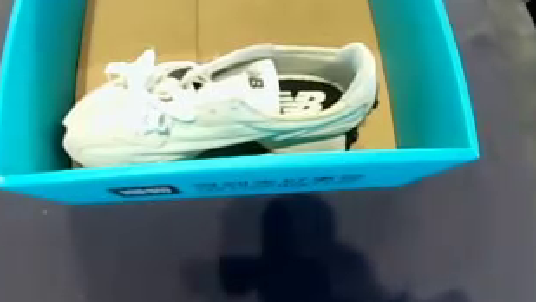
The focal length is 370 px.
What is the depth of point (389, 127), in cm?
37.6
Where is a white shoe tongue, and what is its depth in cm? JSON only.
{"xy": [252, 85], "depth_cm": 27.8}
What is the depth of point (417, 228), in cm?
37.1
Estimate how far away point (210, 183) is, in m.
0.281
